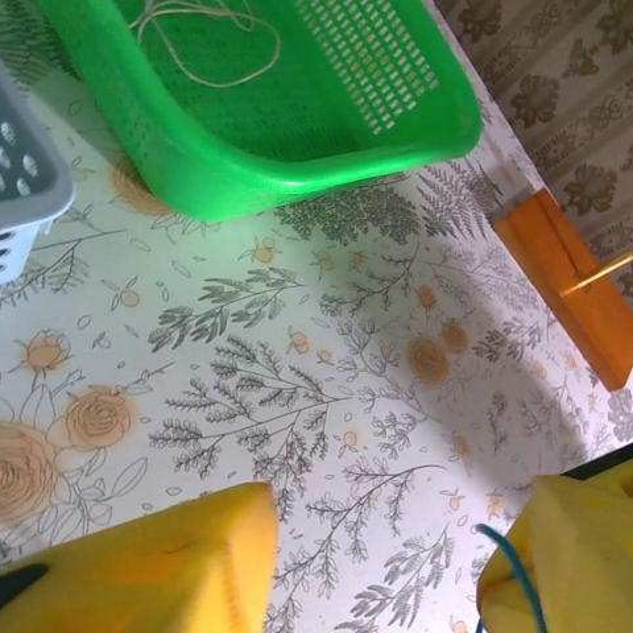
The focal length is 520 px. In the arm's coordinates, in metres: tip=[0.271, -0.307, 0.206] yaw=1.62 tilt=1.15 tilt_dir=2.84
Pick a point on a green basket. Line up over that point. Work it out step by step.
Green basket: at (364, 98)
Going straight down, the gripper lands at: (139, 587)
Gap right in the image ≈ 0.077 m
Gap up in the image ≈ 0.365 m
Image right, in the arm's axes = (cos(yaw), sin(yaw)) = (cos(1.62), sin(1.62)) = (-0.049, 0.999)
Image up, in the arm's axes = (-sin(yaw), cos(yaw)) = (-0.999, -0.049)
Move = gap right × image right + gap up × image up = 0.077 × (-0.049, 0.999) + 0.365 × (-0.999, -0.049) = (-0.368, 0.059) m
New position = tip + move = (0.271, -0.307) + (-0.368, 0.059) = (-0.097, -0.248) m
Distance to move = √((-0.368)² + 0.059²) = 0.373 m
Lined up to begin with (within 0.02 m)? 0.373 ≥ 0.02, so no
